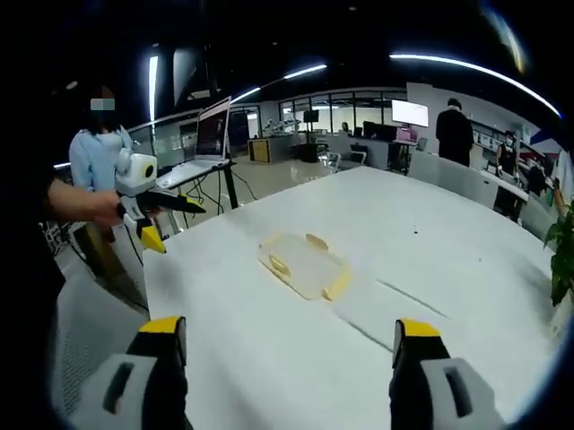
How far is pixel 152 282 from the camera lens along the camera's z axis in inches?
12.87

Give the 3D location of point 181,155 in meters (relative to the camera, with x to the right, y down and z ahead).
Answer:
(-3.329, -2.317, 4.855)

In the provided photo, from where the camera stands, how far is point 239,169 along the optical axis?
15.350 feet

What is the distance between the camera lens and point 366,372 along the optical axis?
0.557 ft

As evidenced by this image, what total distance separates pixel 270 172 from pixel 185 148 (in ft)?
10.290

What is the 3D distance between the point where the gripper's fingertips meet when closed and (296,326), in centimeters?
14.5

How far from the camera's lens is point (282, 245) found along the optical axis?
42.1cm

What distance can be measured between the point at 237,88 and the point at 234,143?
6.569ft

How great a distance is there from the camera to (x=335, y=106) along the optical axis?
193.40 inches

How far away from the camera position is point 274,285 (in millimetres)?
320

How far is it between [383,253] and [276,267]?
22.7 centimetres

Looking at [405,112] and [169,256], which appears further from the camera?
[405,112]

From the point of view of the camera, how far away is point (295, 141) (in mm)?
4951

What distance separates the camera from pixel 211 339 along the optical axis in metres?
0.226

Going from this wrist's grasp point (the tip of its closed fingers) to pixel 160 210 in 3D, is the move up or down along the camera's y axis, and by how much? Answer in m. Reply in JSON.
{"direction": "up", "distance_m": 0.094}

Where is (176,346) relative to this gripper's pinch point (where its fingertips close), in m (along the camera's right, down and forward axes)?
(-0.065, 0.000, -0.062)

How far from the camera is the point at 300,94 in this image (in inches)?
198.26

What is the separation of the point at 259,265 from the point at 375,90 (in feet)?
20.337

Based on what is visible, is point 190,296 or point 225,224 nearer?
point 190,296

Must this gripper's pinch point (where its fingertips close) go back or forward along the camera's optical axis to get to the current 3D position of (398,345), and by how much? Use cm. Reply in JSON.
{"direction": "back", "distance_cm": 5.6}

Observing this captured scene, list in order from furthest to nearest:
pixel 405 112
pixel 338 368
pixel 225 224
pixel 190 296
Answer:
pixel 405 112, pixel 225 224, pixel 190 296, pixel 338 368

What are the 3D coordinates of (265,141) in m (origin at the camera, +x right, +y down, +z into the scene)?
(-0.604, -2.365, 4.605)

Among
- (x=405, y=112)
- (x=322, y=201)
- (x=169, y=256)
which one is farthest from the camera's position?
(x=405, y=112)

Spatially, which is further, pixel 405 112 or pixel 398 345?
pixel 405 112

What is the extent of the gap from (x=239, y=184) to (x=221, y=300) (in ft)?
11.675

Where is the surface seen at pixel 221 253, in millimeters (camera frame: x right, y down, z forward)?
(-154, 56, 410)

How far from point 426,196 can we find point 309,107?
583.1cm
